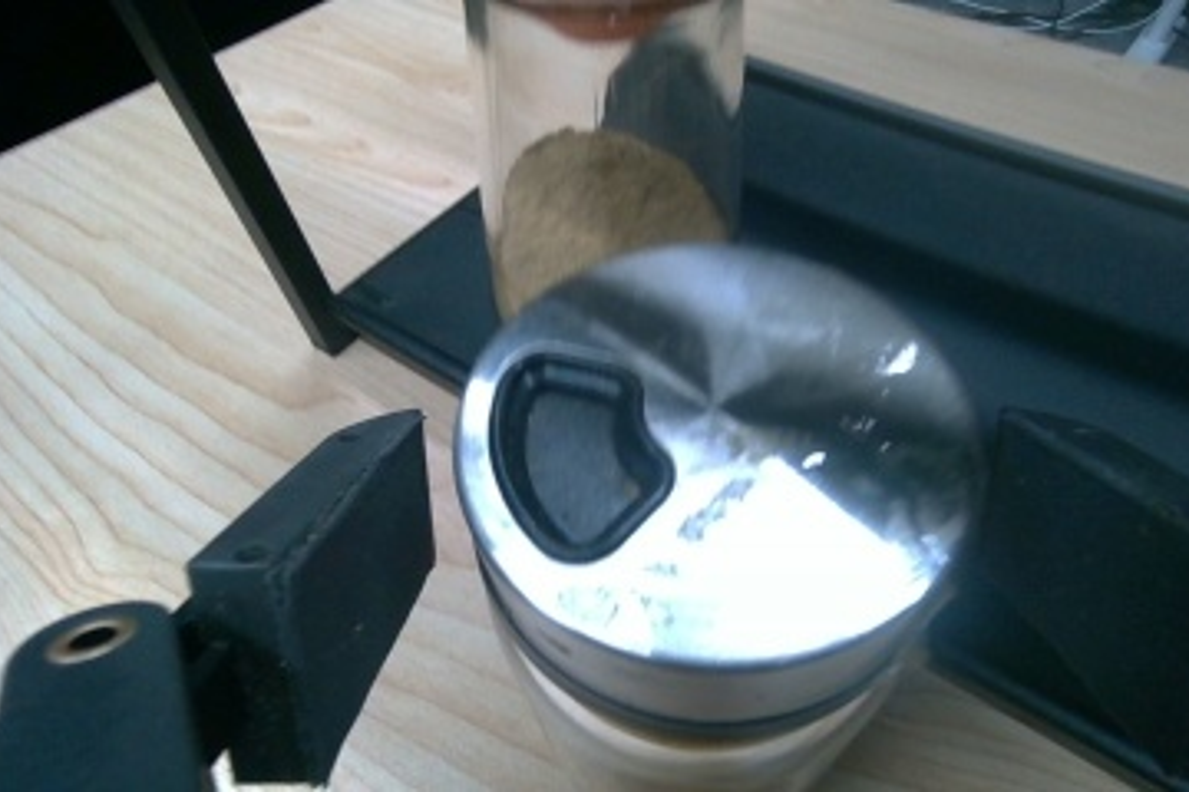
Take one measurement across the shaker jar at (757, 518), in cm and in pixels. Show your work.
Physical span ≈ 4.6 cm
Endpoints: (467, 518), (975, 518)
Apparent span = 975 - 467 = 508 px
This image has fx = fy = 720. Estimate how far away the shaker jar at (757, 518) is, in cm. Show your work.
Distance = focal length × physical span / apparent span = 720 × 4.6 / 508 = 6.5 cm
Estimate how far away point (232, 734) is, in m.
0.06
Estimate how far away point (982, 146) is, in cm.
26.4
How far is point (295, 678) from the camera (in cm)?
6.4
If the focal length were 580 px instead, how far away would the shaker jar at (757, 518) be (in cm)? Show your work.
Distance = focal length × physical span / apparent span = 580 × 4.6 / 508 = 5.3 cm
